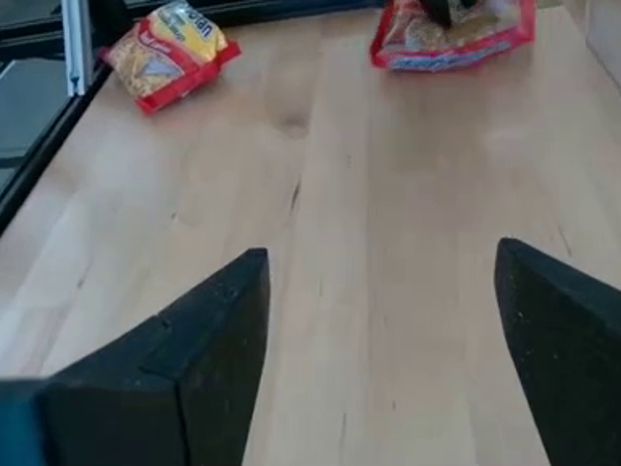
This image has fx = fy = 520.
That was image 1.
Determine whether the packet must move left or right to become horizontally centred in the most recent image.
right
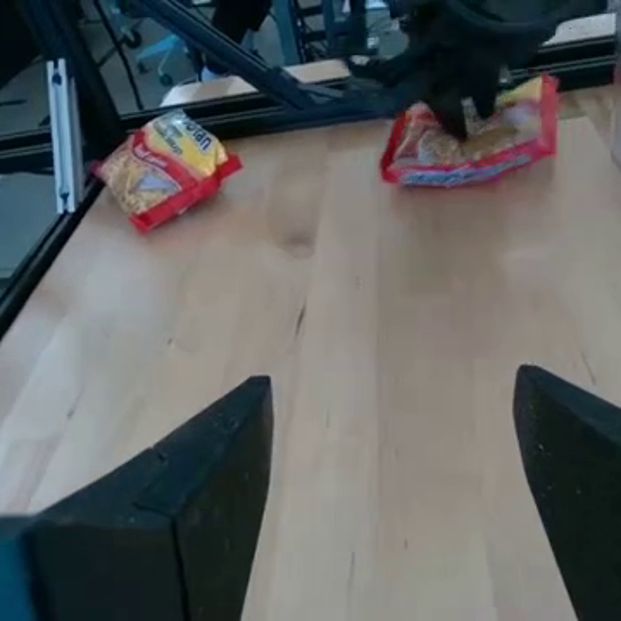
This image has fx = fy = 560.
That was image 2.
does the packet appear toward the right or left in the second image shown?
left
